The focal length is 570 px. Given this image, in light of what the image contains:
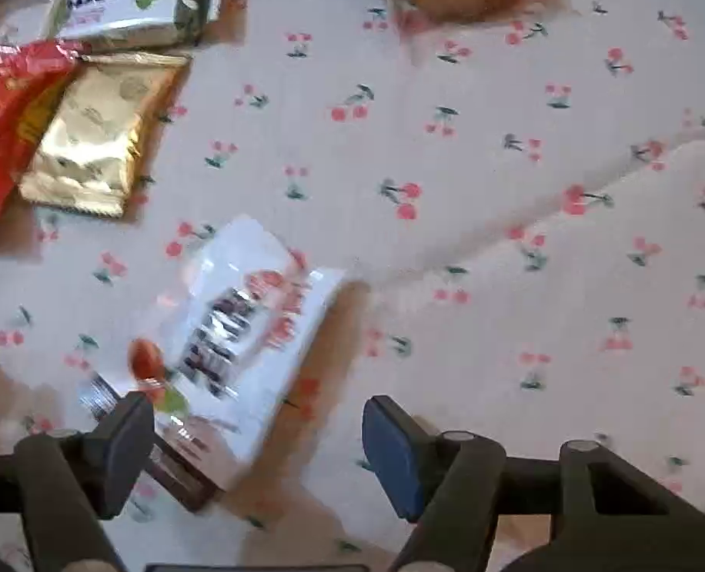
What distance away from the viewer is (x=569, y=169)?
0.193 metres

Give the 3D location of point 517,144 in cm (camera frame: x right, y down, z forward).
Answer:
(6.1, -5.0, 19.6)

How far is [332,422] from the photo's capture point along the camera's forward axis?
0.178 meters

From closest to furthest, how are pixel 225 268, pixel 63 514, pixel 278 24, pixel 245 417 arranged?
pixel 63 514 < pixel 245 417 < pixel 225 268 < pixel 278 24

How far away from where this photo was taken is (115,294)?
0.192 meters

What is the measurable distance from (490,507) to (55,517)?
0.059 metres

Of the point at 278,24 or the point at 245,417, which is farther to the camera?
the point at 278,24

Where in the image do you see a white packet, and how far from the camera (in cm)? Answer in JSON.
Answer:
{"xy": [242, 332], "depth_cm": 18.1}

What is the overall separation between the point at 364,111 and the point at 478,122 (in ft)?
0.138

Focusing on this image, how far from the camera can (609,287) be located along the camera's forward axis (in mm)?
183

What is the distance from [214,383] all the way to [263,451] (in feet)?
0.090

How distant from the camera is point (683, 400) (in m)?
0.172

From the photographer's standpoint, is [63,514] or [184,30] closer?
[63,514]

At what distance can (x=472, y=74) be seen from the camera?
0.204 m

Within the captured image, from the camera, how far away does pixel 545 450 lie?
172 mm

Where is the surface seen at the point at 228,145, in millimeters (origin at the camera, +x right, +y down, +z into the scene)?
(-45, -52, 203)

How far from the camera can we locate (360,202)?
7.65 inches

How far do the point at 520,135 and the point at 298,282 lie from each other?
0.096 m
